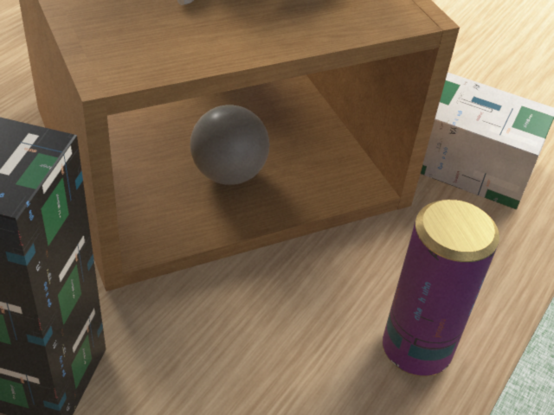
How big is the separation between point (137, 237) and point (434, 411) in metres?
0.262

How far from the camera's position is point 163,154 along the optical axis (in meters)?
0.704

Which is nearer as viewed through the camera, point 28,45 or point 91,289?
point 91,289

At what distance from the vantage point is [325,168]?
2.320 ft

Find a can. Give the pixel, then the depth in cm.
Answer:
(438,285), 50.2 cm

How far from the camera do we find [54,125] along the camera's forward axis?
0.657 metres

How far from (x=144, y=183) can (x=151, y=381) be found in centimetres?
18.7

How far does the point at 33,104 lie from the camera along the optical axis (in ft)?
2.503

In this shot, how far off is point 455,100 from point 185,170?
0.247 metres

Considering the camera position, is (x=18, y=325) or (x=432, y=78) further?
(x=432, y=78)

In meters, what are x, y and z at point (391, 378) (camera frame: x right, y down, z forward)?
(0.083, 0.123, 0.573)

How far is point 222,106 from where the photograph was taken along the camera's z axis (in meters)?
0.656

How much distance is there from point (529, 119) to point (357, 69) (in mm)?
156

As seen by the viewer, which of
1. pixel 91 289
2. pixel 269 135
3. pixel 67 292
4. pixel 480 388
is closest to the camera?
pixel 67 292

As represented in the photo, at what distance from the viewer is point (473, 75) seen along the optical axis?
2.791ft

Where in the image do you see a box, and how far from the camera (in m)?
[486, 140], 0.676 m

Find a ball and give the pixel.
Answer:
(229,144)

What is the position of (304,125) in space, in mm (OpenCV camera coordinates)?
(26, -77, 747)

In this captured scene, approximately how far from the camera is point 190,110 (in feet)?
2.464

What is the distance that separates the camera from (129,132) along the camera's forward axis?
72.2 cm
